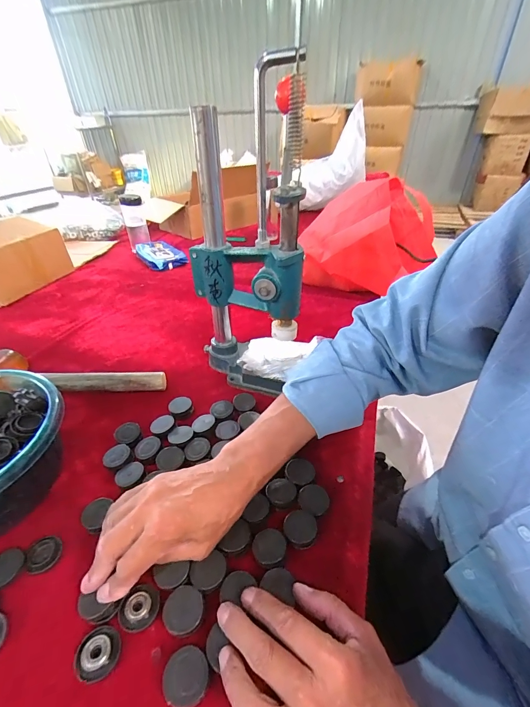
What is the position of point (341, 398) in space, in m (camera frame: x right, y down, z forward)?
(0.080, 0.048, 0.328)

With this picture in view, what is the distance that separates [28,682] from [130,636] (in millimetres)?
73

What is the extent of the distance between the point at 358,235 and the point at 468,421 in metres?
0.452

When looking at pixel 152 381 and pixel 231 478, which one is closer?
pixel 231 478

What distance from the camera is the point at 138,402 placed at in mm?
471

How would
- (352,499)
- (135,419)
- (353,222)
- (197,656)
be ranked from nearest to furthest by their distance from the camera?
(197,656) → (352,499) → (135,419) → (353,222)

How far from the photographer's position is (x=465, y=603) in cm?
33.1

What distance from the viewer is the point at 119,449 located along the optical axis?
386mm

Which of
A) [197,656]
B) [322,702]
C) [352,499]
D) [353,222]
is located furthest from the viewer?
[353,222]

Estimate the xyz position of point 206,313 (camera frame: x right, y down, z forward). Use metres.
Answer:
(-0.138, -0.092, 0.735)

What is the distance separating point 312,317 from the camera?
0.717 metres

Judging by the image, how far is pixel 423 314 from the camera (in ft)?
0.962

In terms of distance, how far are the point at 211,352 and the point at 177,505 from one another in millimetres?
317

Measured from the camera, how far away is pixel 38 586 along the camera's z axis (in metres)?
0.271

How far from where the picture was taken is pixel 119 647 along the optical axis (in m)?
0.237

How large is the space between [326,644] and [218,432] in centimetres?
24.8

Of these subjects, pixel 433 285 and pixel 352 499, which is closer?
pixel 433 285

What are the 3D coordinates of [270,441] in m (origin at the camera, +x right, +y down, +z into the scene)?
(0.004, 0.087, 0.303)

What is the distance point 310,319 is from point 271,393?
0.280m

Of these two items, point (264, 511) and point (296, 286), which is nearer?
point (264, 511)

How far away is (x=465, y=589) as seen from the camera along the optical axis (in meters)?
0.336

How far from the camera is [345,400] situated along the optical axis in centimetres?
33.0

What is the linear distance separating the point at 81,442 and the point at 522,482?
0.481 meters
